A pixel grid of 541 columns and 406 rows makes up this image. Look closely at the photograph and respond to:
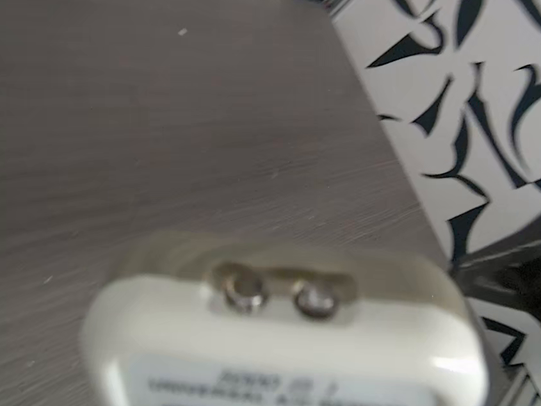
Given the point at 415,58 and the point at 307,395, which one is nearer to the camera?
the point at 307,395

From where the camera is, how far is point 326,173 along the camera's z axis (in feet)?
2.062

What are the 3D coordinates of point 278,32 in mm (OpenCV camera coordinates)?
(15, -268, 698)

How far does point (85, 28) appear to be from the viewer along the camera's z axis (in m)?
0.452

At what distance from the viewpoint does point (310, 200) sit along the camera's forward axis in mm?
581

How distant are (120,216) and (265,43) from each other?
0.382 metres

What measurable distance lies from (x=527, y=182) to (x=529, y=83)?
0.150 meters

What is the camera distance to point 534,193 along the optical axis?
0.702 metres

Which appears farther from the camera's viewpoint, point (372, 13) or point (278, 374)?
point (372, 13)

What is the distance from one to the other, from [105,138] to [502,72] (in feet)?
2.078

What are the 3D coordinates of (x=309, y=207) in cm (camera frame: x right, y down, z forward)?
(5.3, 0.3, 57.7)

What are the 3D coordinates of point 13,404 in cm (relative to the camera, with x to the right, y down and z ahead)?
(-17.5, 12.7, 30.2)

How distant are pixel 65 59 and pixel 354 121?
1.555 ft

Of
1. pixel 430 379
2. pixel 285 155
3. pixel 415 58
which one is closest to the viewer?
pixel 430 379

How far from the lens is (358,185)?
0.668 metres

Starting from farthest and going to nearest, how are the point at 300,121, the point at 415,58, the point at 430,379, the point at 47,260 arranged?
the point at 415,58 > the point at 300,121 > the point at 47,260 > the point at 430,379

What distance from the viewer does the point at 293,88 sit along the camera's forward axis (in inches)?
26.05

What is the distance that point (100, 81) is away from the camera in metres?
0.440

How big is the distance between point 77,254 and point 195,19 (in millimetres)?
353

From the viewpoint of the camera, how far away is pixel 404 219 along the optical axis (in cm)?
71.7

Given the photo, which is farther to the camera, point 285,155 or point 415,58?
point 415,58

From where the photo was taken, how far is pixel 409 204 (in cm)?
74.2

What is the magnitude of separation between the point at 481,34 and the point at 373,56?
0.205 m
